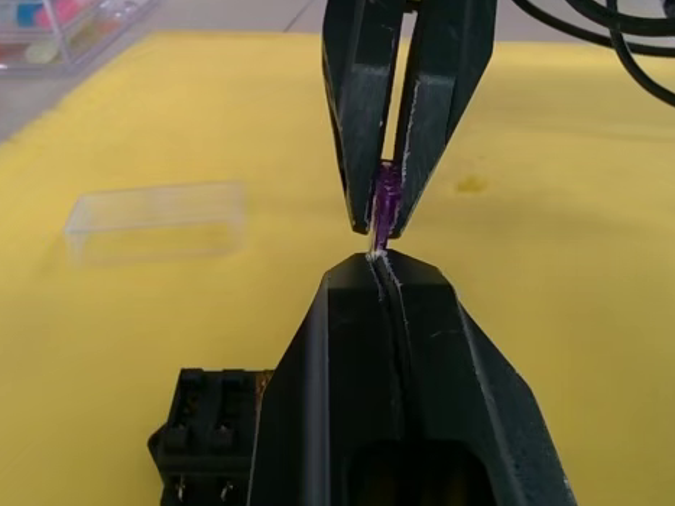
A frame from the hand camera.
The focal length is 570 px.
<question>How much distance separates the camera from the purple fuse @ column 386, row 201? In centimeters, please.</question>
<answer>10.1 centimetres</answer>
<question>which is nearer, the spot at column 213, row 252 or the spot at column 372, row 153</question>
<answer>the spot at column 372, row 153</answer>
<question>closer to camera: the spot at column 247, row 246 or the spot at column 382, row 77?</question>
<answer>the spot at column 382, row 77</answer>
<question>Distance from camera: which is greater, the spot at column 169, row 447 or the spot at column 208, row 240?</question>
<answer>the spot at column 208, row 240</answer>
<question>What's the z-distance of the spot at column 363, row 262 from the camera? In centimeters, please.</question>
<answer>8.9 centimetres</answer>
<question>Distance from the spot at column 363, row 262 to the purple fuse @ column 386, row 201? In centimeters, please.</question>
<answer>1.6 centimetres</answer>
<question>Estimate the real-world distance between the spot at column 169, row 447 and the spot at column 372, row 153. In centimeters, please.</question>
<answer>13.2 centimetres</answer>
